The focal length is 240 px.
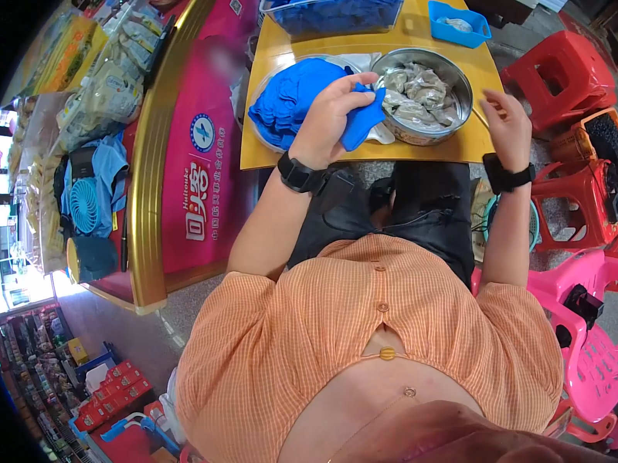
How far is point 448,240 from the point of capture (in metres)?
0.397

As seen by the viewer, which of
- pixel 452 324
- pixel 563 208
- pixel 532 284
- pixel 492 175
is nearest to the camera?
pixel 452 324

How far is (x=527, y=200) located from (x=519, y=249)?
0.080 m

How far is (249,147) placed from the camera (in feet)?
1.553

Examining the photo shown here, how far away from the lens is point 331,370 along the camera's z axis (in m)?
0.179

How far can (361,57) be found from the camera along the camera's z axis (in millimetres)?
401

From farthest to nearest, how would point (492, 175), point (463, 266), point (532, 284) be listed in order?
point (532, 284) > point (463, 266) > point (492, 175)

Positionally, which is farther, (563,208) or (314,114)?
(563,208)

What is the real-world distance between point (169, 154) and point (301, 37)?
0.395 m

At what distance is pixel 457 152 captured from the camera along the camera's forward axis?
377 millimetres

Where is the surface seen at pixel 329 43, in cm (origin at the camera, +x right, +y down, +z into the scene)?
(3.1, -43.2, 41.6)

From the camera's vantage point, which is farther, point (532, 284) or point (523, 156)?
point (532, 284)

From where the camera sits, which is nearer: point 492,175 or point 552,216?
point 492,175

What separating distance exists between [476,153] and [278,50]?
0.506m

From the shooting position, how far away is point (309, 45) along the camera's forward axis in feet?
1.399

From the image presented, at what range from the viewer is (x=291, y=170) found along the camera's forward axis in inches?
10.76

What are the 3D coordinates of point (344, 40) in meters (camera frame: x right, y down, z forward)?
(0.064, -0.439, 0.407)

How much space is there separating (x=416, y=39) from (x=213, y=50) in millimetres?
482

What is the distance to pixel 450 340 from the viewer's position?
0.188 metres

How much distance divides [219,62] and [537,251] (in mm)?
1350

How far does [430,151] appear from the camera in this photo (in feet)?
1.277

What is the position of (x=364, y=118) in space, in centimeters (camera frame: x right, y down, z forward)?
(5.9, -13.0, 24.3)

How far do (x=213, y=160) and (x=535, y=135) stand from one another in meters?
1.289
